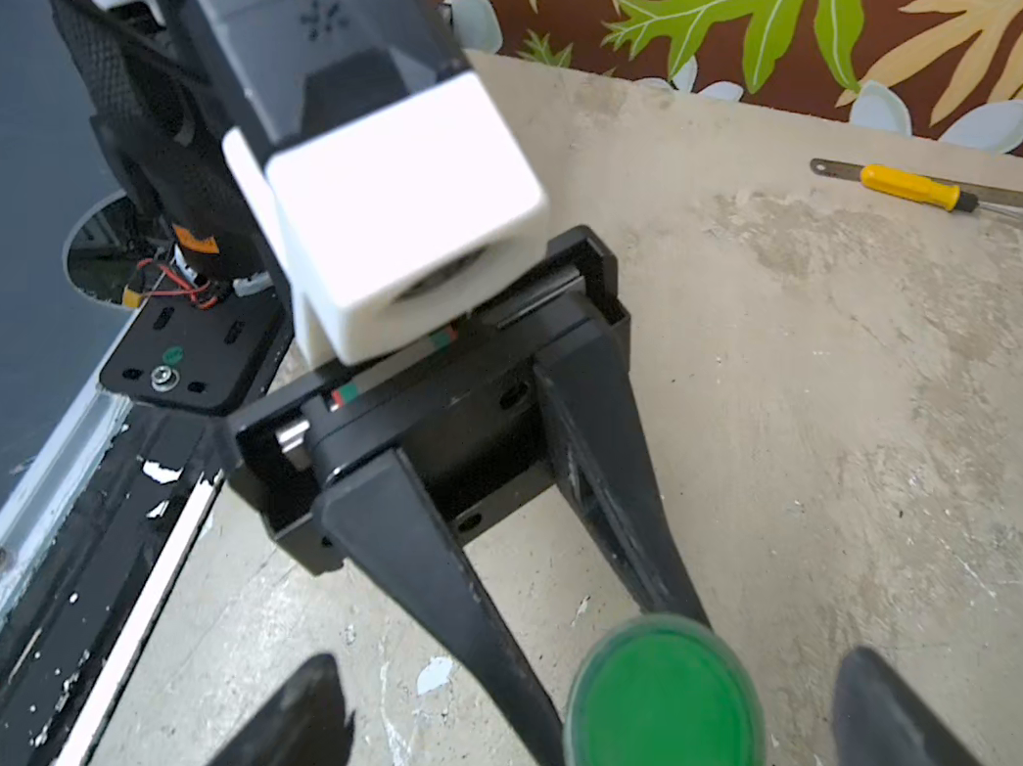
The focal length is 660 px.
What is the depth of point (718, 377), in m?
0.410
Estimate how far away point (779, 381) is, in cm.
41.2
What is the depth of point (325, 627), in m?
0.304
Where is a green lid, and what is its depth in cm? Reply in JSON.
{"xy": [666, 741], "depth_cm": 10.6}
